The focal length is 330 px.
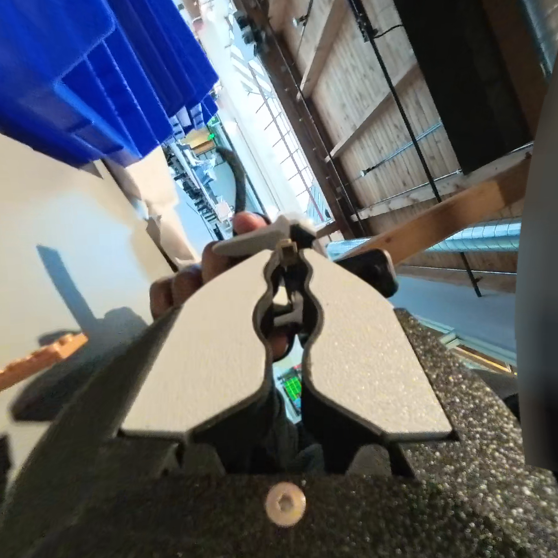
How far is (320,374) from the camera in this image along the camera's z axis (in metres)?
0.074

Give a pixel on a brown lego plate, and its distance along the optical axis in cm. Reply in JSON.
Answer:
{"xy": [26, 367], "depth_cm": 9.5}

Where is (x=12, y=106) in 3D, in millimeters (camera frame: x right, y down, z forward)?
(-181, -117, 231)

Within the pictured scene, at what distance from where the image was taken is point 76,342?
105 mm

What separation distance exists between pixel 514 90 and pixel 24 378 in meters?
2.742

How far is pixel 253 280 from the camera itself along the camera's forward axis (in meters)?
0.107

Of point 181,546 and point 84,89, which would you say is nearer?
point 181,546

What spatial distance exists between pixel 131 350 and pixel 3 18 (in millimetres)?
252

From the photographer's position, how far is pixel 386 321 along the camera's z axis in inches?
3.48

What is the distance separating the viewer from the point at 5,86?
0.213 m

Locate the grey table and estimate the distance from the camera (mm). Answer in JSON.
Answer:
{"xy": [5, 228], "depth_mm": 183}

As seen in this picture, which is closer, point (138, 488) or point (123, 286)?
point (138, 488)

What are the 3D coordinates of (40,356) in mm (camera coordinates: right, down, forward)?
(-68, 23, 97)

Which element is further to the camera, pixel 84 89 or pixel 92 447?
pixel 84 89

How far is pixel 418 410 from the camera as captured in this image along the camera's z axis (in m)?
0.066

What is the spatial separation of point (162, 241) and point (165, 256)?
28 mm

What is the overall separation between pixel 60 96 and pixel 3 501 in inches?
9.13

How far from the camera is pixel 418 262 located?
4642mm

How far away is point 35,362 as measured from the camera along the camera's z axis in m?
0.096
